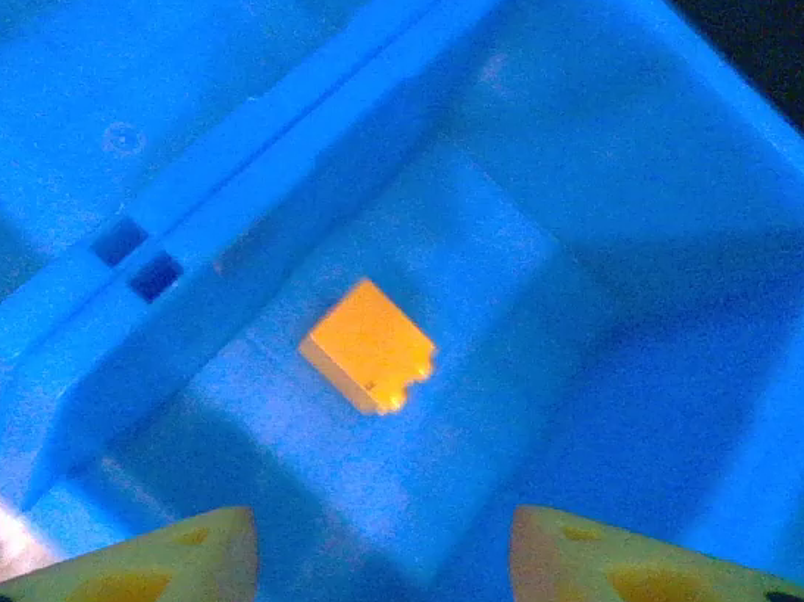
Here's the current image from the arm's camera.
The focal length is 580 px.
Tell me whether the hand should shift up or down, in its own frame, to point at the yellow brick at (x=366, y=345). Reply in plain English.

The gripper should go down.

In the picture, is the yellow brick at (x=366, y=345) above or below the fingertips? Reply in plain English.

The yellow brick at (x=366, y=345) appears above the fingertips in the picture.

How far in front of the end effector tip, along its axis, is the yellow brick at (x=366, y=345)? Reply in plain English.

That'd be 0.116 m.

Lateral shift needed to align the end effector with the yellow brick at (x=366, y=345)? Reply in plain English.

Approximately 0.005 m to the left.

